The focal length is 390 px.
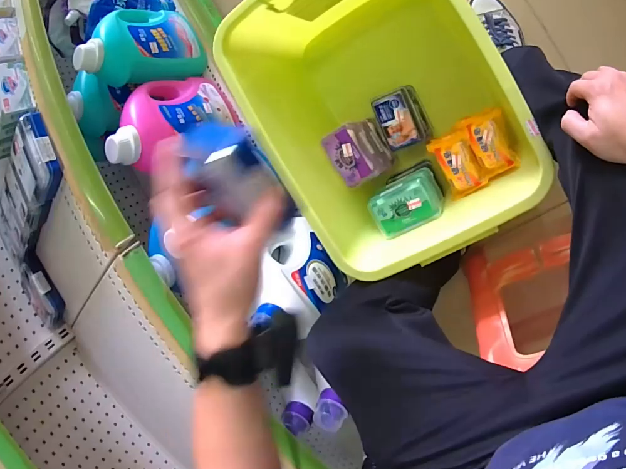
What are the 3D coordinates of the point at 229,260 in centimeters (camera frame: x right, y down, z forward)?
(-6.5, 1.9, 29.0)

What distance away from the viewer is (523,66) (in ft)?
1.620

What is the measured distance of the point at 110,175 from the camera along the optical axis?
587 mm

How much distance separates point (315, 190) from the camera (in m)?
0.742

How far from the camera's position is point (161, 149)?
0.316 m

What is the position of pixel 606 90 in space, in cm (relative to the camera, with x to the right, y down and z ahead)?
(25.0, -13.4, 25.0)

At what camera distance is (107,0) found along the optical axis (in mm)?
604

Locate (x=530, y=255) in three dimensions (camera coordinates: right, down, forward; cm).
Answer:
(41.3, 4.1, 65.6)

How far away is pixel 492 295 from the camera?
657mm

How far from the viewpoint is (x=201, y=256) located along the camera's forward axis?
0.293 meters

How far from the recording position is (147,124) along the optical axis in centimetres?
56.5

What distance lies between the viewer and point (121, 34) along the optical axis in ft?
1.858
